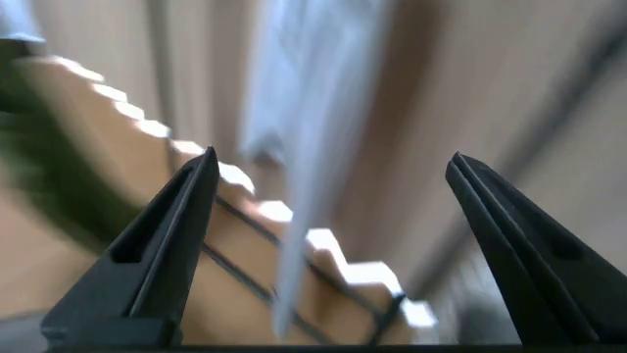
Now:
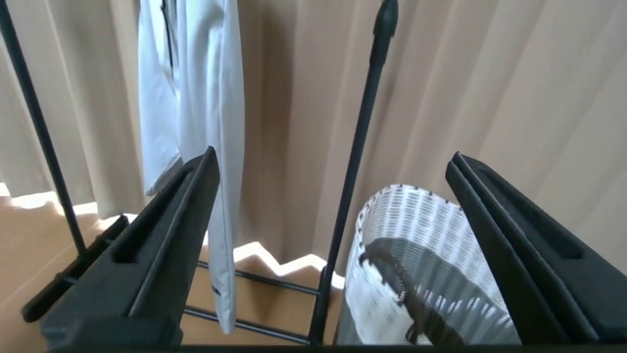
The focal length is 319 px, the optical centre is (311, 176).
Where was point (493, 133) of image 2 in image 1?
out of view
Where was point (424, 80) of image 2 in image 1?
[622, 117]
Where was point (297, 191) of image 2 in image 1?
[390, 197]
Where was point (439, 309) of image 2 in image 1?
out of view
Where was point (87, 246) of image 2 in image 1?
hidden
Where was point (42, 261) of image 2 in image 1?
[143, 185]
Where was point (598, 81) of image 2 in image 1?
out of view
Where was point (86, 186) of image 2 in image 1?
[191, 129]
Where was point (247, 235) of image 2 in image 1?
[324, 221]
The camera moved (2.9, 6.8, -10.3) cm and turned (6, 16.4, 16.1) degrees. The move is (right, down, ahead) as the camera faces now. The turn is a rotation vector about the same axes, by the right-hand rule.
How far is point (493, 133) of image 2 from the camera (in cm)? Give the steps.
In image 1: out of view, so can't triangulate
Depth ~ 69.4 cm
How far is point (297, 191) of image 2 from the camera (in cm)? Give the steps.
In image 1: (390, 197)
Lens distortion: small
With the camera's turn undone = (390, 197) rotated by (-6, -16.4, -16.1) degrees = (306, 220)
Shift in y = 220 - 191 = 29 px
Pixels from centre = 220 - 176 = 44 px
Depth = (focal length * move down - pixels from centre * move ahead) / shift = (319 * 6.8 - 44 * (-10.3)) / 29 = (2169.2 - (-453.2)) / 29 = 2622.4 / 29 = 90.4 cm
